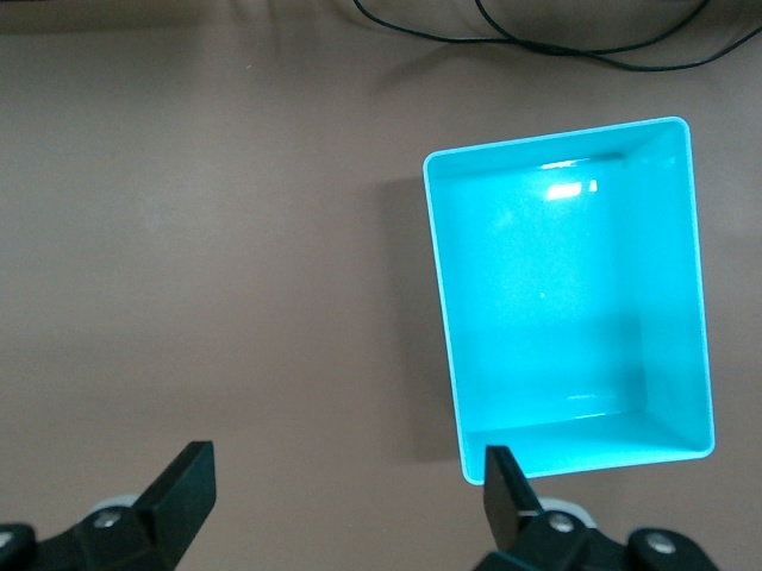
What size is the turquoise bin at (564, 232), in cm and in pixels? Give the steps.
Physical size ≈ 31.9 cm
Opposite edges: (554, 134), (593, 469)
Apparent size = sqrt((593 - 554)^2 + (469 - 134)^2) = 337 px
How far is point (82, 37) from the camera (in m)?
0.524
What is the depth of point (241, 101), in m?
0.523
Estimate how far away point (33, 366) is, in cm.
55.7
